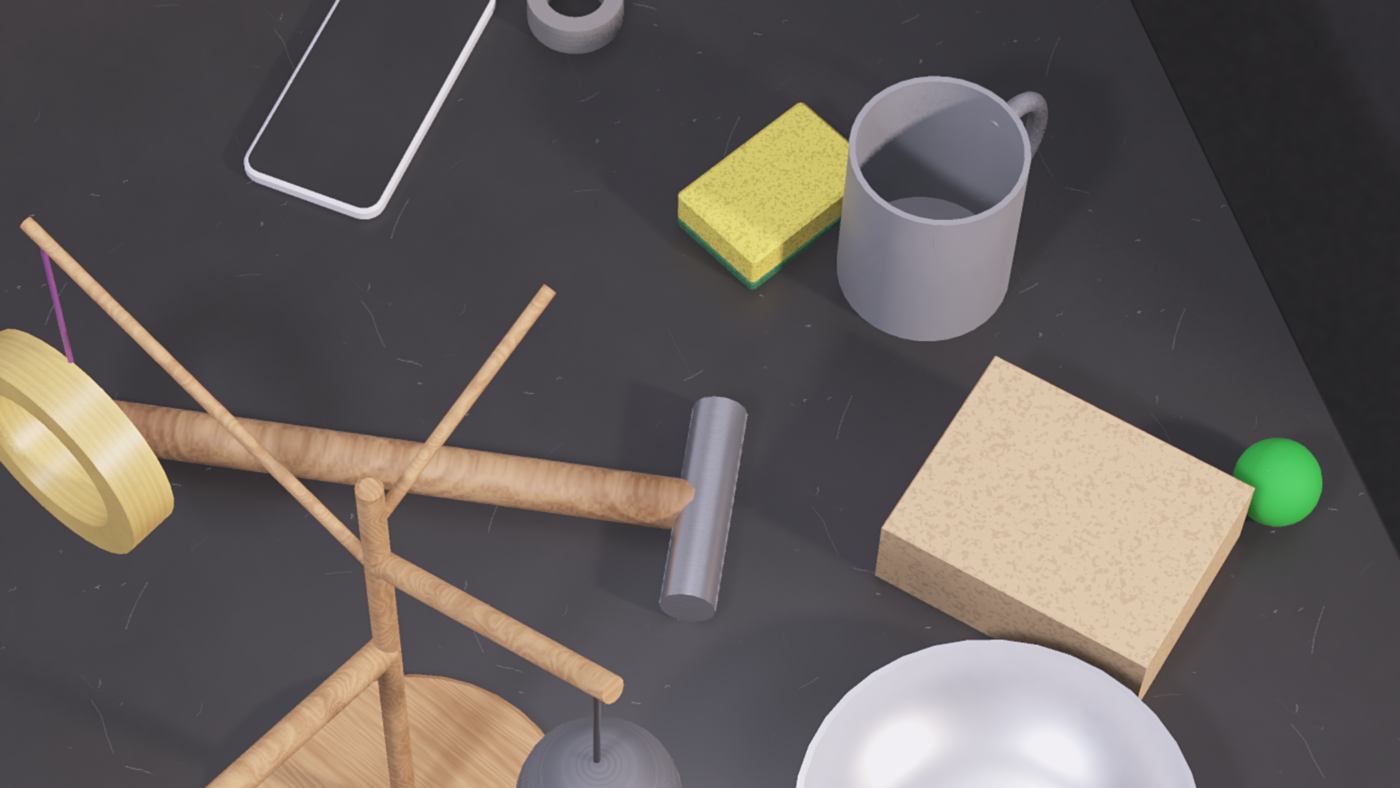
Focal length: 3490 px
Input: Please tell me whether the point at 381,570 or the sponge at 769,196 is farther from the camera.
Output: The sponge at 769,196
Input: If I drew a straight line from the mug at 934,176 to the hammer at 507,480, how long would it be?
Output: Approx. 0.28 metres
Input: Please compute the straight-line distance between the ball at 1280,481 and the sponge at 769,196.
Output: Approx. 0.30 metres
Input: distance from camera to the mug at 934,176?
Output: Approx. 1.77 metres
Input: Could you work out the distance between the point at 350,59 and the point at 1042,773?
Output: Approx. 0.53 metres
